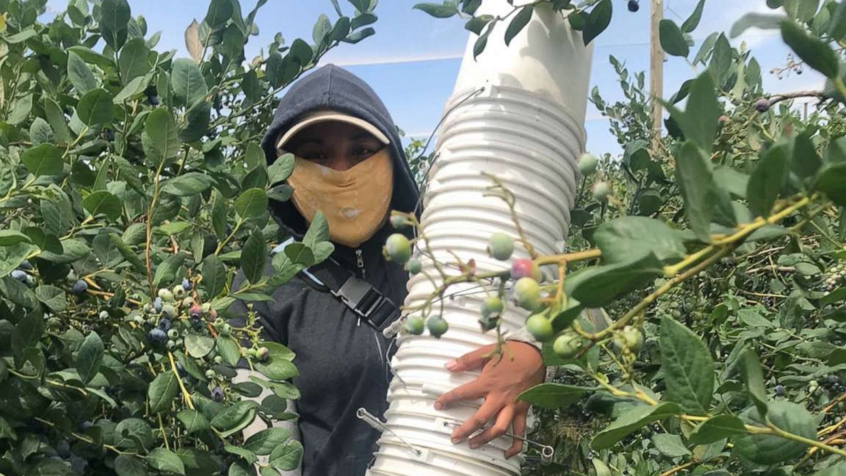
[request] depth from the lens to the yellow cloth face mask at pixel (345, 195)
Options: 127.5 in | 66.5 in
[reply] 66.5 in
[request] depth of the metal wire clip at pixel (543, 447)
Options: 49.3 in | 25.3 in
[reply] 49.3 in
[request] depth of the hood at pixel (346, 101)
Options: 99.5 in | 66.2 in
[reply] 66.2 in
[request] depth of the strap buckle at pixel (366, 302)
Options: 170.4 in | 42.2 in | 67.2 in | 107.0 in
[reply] 67.2 in
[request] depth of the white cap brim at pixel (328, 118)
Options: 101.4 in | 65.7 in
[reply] 65.7 in
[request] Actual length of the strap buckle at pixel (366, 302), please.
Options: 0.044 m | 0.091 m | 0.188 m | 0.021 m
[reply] 0.091 m
